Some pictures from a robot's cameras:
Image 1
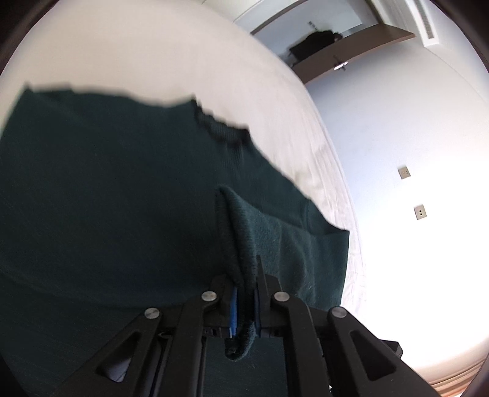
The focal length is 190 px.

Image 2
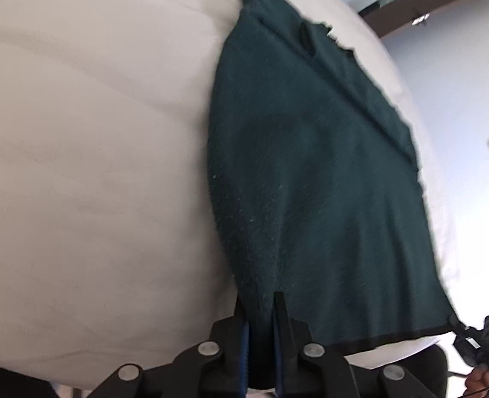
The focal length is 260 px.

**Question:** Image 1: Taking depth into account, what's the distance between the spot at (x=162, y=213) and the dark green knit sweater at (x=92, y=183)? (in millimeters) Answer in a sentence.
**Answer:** A straight line from the spot at (x=162, y=213) to the dark green knit sweater at (x=92, y=183) would be 56 millimeters long.

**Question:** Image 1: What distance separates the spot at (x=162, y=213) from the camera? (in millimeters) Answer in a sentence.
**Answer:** The spot at (x=162, y=213) appears at a camera distance of 125 millimeters.

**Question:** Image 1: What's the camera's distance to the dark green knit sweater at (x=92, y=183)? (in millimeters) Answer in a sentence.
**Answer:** The range from the camera to the dark green knit sweater at (x=92, y=183) is 92 millimeters.

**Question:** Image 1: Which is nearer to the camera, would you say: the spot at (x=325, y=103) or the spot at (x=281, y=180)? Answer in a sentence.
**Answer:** Between the spot at (x=325, y=103) and the spot at (x=281, y=180), the one that comes first in depth is the spot at (x=281, y=180).

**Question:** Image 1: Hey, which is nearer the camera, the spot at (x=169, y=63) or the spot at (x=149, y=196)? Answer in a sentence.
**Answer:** Between the spot at (x=169, y=63) and the spot at (x=149, y=196), the lens is nearest to the spot at (x=149, y=196).

